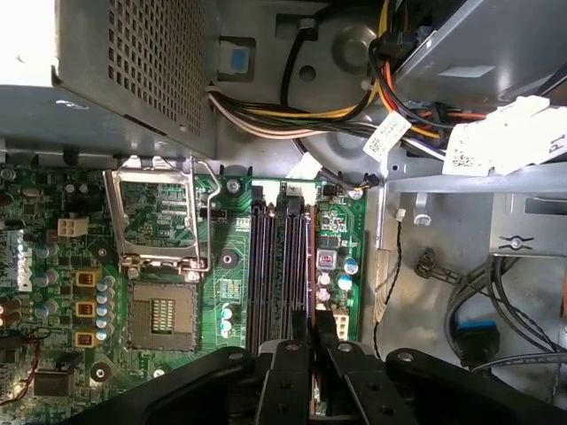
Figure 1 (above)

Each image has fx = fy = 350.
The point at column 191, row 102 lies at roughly 15.7 cm from the camera.
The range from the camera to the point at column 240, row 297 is 21.2 cm.
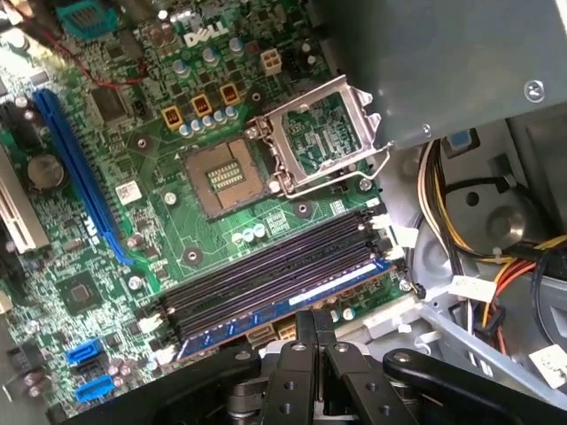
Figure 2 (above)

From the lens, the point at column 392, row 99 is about 17.8 cm away.
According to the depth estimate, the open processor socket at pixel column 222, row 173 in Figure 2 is 21.7 cm from the camera.
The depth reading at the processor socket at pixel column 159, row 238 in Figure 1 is 20.8 cm.
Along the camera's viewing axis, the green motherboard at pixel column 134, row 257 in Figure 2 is 21.5 cm out.
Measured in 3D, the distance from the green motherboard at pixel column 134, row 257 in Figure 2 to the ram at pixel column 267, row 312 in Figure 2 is 8.9 cm.
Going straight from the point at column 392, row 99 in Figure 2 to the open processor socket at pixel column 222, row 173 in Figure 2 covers 10.6 cm.
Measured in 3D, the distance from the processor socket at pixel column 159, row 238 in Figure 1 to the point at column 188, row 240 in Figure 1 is 1.7 cm.
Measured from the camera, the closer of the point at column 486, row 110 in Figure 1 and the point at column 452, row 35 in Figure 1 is the point at column 452, row 35 in Figure 1.
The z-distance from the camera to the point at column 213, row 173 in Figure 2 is 21.6 cm.
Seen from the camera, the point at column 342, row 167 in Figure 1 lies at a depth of 21.6 cm.
